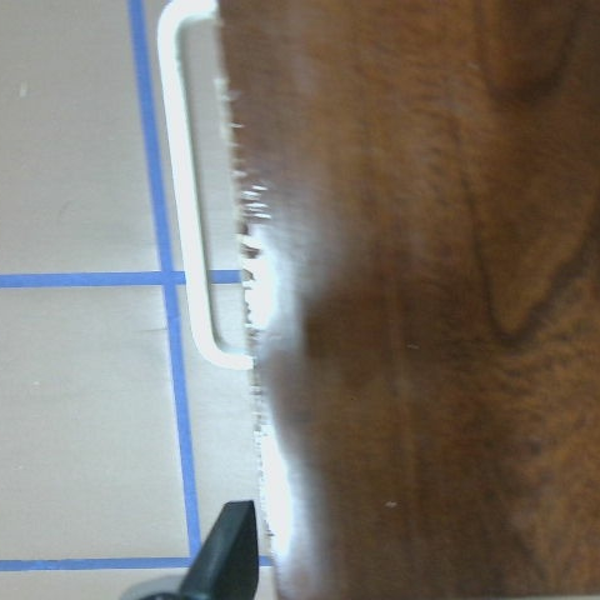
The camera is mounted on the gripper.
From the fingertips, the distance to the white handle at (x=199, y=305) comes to 315 mm.
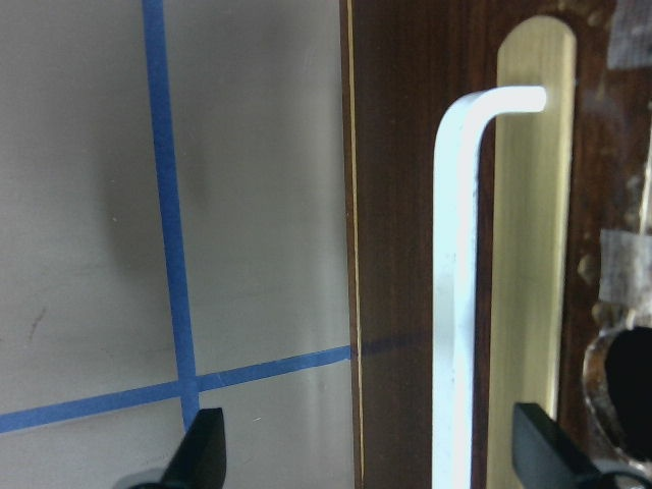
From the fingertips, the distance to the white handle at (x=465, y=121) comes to 100 mm.
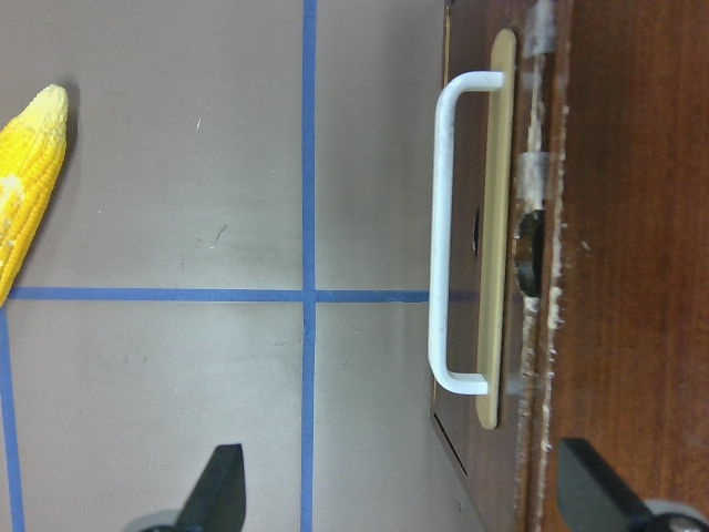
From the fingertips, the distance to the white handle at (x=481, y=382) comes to 132 mm.
